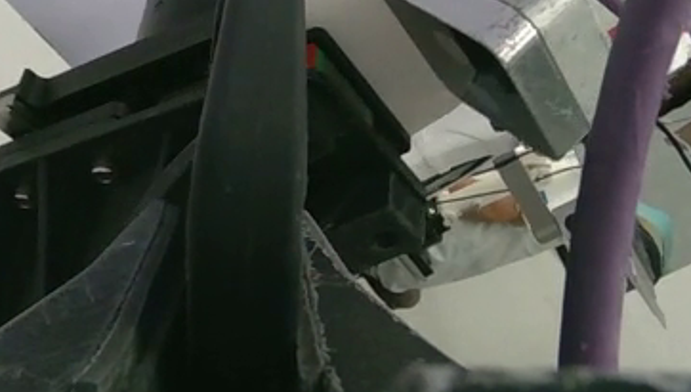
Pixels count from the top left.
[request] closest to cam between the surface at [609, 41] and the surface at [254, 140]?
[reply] The surface at [254, 140]
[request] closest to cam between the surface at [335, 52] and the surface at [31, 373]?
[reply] The surface at [31, 373]
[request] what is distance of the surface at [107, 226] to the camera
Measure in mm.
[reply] About 205 millimetres
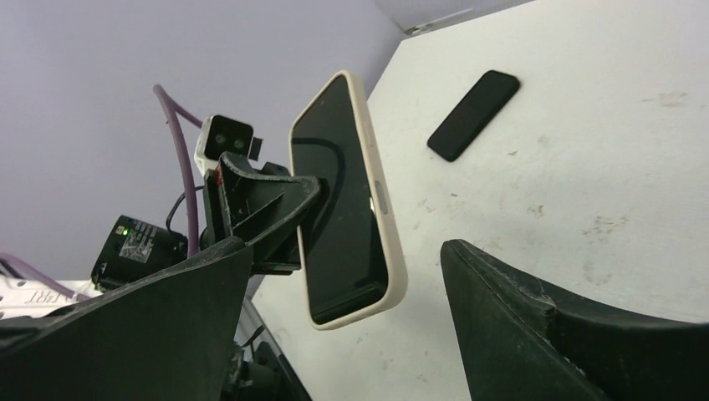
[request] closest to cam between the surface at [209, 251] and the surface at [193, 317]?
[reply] The surface at [193, 317]
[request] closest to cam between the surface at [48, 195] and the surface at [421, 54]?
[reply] The surface at [48, 195]
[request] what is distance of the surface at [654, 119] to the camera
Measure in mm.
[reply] About 350 millimetres
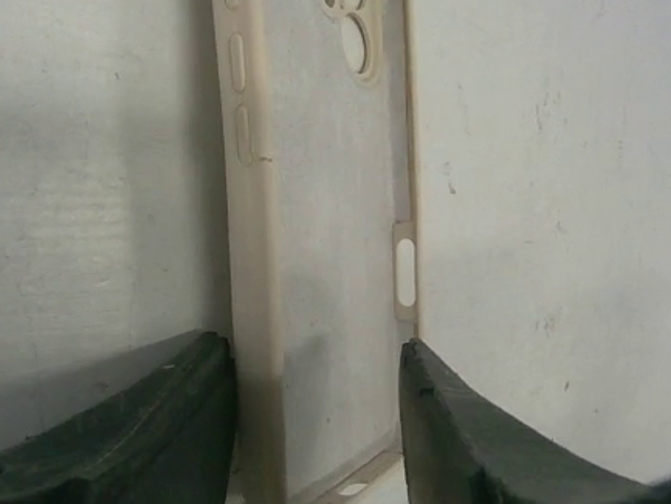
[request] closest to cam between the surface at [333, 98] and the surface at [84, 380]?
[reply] The surface at [84, 380]
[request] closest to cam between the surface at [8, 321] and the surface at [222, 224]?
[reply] The surface at [8, 321]
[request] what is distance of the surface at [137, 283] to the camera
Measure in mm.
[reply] About 137 millimetres
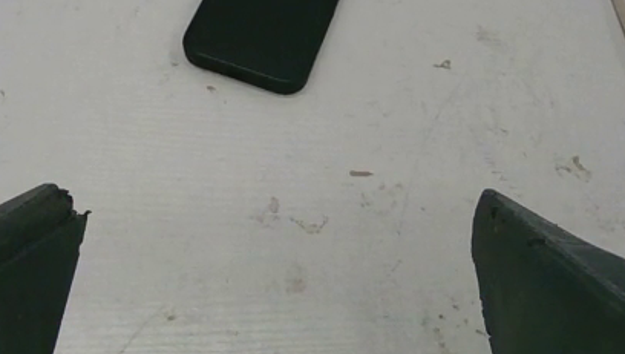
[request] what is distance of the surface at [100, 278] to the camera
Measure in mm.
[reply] About 323 millimetres
